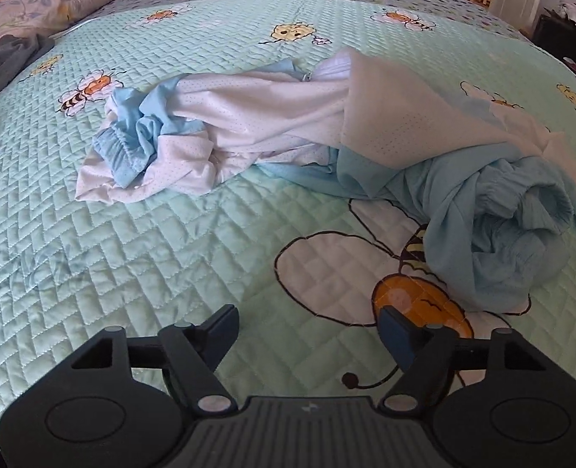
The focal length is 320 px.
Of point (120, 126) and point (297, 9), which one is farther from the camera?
point (297, 9)

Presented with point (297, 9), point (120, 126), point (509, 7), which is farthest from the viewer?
point (509, 7)

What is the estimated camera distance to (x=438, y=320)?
0.162 m

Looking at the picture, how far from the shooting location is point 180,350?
0.085 meters

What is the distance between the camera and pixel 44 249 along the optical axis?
7.63 inches

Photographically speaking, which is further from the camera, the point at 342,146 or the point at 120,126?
the point at 120,126

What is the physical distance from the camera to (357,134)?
179mm

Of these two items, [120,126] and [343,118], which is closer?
[343,118]

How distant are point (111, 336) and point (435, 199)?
180 mm

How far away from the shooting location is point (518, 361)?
0.070 m

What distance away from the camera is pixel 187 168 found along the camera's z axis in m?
0.206

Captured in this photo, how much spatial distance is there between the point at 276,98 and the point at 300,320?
14.7 cm

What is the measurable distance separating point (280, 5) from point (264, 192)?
59.4 cm

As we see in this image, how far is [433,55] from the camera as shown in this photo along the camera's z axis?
416 millimetres

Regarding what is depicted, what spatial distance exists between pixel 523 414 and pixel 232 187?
216mm

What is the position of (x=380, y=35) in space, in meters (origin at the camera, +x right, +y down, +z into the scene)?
(0.155, -0.344, 0.454)

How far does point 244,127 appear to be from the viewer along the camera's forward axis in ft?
0.677

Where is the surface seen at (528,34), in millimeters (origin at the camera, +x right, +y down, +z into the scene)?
(1413, -1211, 1200)

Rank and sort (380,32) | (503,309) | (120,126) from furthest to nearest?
1. (380,32)
2. (120,126)
3. (503,309)

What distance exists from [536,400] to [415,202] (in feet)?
0.538

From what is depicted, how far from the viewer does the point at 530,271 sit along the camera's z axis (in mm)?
156

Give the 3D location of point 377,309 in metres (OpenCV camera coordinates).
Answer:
(0.050, 0.042, 0.168)
